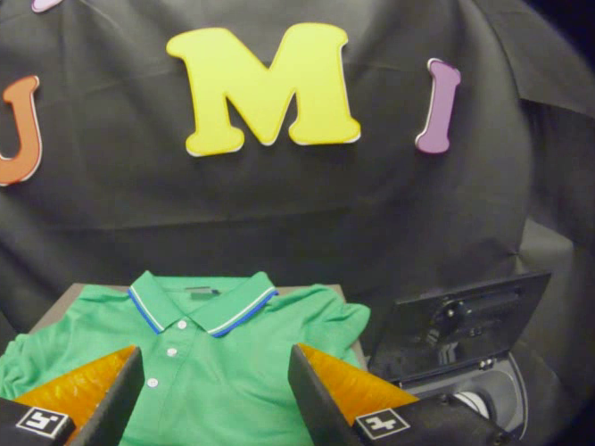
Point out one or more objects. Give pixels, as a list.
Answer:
- table (55, 308)
- green polo shirt (215, 414)
- washing machine (491, 392)

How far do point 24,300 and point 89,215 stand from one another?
0.465 m

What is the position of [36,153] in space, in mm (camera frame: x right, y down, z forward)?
(-581, -204, 437)

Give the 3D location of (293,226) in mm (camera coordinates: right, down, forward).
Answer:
(-10, 8, 662)

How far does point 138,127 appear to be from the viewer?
48.9cm

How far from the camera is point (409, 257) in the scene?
764 mm

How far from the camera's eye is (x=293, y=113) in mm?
543

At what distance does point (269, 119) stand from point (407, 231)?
1.538 ft

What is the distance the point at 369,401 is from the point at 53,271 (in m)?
0.827

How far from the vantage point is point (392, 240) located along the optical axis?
733 mm

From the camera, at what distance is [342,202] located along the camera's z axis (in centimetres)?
66.2

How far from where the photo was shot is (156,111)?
1.590 ft

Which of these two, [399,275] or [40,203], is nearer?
[40,203]

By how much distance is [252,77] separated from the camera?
19.24 inches

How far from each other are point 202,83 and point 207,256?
1.457 ft

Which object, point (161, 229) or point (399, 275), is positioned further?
point (399, 275)

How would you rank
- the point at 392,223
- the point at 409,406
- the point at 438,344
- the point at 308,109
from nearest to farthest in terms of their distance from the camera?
the point at 409,406
the point at 438,344
the point at 308,109
the point at 392,223

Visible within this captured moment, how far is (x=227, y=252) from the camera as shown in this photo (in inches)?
25.82
